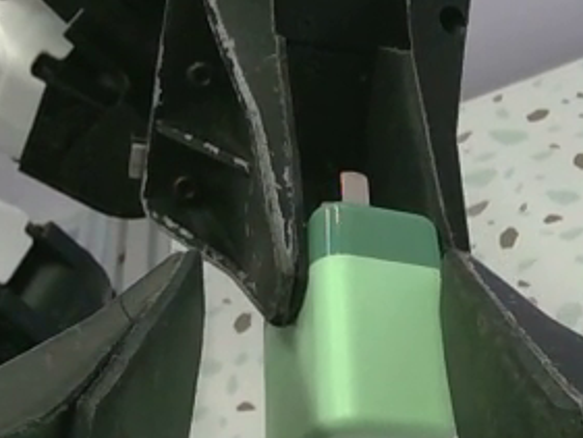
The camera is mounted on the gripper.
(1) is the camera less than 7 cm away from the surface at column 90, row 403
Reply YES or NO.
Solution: NO
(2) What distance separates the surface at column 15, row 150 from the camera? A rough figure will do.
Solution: 34 cm
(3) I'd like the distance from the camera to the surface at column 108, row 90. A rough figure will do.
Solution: 32 cm
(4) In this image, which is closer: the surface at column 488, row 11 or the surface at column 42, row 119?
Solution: the surface at column 42, row 119
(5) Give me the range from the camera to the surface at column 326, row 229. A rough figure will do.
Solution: 15 cm
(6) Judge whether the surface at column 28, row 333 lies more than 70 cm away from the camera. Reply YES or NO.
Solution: NO
